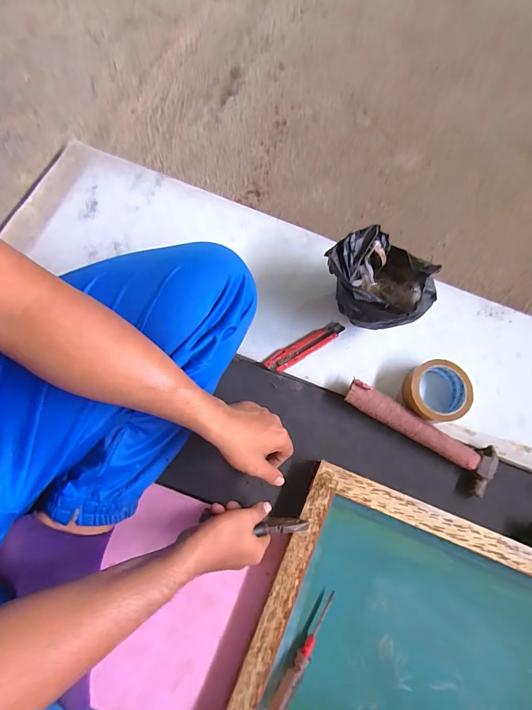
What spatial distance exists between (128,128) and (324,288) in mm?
529

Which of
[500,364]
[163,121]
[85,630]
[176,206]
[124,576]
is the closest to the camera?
[85,630]

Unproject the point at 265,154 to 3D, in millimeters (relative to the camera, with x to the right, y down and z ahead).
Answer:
(6, -417, 719)

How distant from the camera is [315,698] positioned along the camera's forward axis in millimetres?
481

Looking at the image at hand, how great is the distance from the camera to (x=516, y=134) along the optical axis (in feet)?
2.21

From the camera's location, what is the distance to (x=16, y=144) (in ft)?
2.37

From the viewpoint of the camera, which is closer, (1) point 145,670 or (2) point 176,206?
(1) point 145,670

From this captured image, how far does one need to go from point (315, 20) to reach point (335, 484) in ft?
3.34

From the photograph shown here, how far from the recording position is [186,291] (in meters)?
0.46

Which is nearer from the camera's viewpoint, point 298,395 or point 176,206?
point 298,395

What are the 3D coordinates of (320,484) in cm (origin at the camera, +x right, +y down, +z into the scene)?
(8.5, 18.8, 51.6)

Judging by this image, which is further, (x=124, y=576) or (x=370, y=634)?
(x=370, y=634)

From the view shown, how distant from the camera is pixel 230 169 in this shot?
2.342ft

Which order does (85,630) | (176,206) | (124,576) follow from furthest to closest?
1. (176,206)
2. (124,576)
3. (85,630)

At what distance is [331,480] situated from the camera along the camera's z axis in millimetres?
517

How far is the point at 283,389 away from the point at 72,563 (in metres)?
0.36

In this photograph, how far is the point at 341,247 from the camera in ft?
1.68

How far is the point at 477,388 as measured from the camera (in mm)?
571

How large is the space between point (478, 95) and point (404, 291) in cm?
57.6

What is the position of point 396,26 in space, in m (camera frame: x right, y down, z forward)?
(0.306, -0.763, 0.763)

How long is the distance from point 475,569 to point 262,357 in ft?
1.52

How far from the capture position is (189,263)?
0.47 m

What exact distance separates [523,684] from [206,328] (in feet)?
2.15
